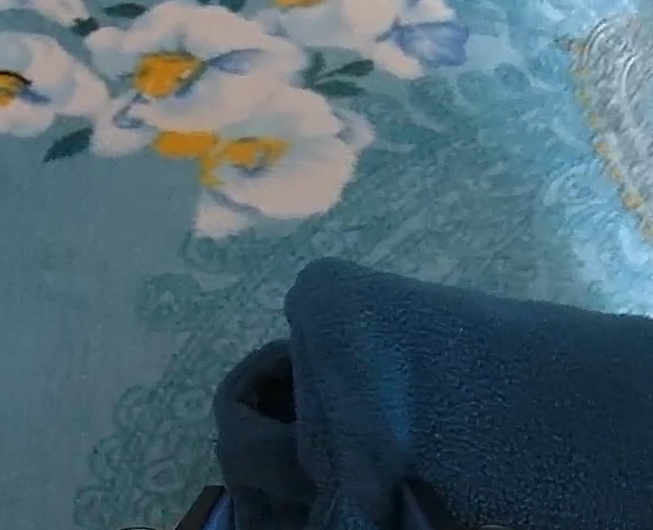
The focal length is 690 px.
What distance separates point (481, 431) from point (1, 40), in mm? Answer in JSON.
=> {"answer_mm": 217}
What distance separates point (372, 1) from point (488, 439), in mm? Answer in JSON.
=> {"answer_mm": 213}
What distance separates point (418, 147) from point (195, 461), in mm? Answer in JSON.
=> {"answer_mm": 145}
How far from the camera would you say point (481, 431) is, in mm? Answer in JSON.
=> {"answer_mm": 141}
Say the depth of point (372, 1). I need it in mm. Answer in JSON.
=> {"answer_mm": 289}
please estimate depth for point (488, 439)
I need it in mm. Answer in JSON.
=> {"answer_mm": 140}
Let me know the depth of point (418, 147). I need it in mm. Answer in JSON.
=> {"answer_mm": 265}
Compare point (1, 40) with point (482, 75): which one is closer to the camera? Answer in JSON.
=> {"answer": "point (1, 40)"}
